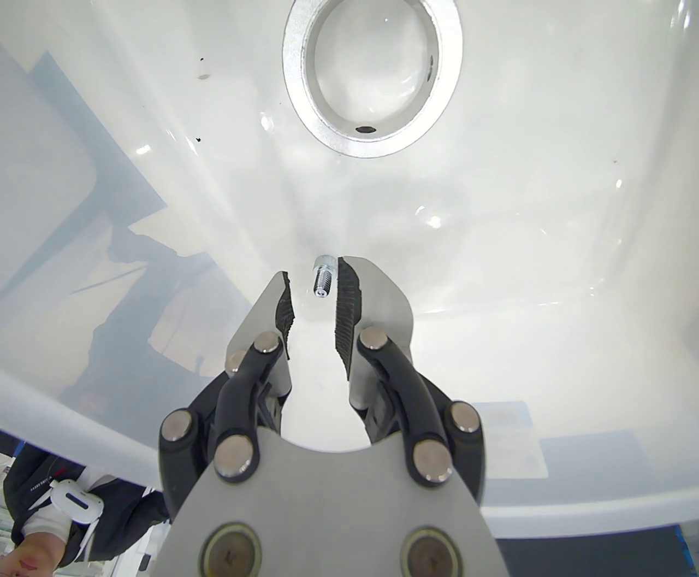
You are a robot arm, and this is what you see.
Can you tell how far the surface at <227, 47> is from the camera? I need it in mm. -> 81 mm
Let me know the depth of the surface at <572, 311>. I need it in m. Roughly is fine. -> 0.15 m
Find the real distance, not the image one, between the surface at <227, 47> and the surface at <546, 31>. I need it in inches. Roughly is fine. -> 4 in
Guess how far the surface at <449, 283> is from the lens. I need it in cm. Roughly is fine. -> 14 cm
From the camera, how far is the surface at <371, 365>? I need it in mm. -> 79 mm
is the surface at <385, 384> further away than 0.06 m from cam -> Yes
